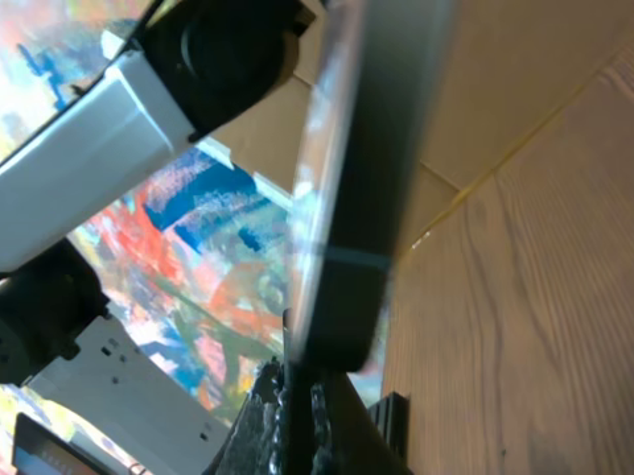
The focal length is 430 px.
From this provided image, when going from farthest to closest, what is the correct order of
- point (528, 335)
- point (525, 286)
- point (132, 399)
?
1. point (525, 286)
2. point (528, 335)
3. point (132, 399)

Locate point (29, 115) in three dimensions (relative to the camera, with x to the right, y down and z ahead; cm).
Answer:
(-64.6, -27.5, 91.5)

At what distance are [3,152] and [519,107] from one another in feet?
3.650

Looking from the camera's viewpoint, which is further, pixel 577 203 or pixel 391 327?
pixel 391 327

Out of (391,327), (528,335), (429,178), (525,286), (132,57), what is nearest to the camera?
(132,57)

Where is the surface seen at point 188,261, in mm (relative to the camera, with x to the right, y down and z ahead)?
(-316, 60, 1033)

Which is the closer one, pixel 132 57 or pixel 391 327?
pixel 132 57

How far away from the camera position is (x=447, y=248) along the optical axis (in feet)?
2.316

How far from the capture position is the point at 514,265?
52.3cm

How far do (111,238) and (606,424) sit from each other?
3.442 feet

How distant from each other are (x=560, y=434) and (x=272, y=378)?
13.70 inches

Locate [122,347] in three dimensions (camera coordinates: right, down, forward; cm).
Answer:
(-16.0, 9.1, 34.1)

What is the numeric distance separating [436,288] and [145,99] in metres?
0.543

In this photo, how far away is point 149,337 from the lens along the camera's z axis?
4.022ft

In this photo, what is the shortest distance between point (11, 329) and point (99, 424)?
0.095 m

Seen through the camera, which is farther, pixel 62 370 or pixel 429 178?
pixel 429 178

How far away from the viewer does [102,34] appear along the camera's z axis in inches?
31.16

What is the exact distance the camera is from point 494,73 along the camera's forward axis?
653 millimetres

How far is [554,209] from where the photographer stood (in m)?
0.521

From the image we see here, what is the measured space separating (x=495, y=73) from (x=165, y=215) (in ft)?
2.377

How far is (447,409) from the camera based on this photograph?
18.61 inches

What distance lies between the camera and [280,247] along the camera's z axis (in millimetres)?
941

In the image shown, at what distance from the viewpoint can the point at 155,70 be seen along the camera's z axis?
0.201m
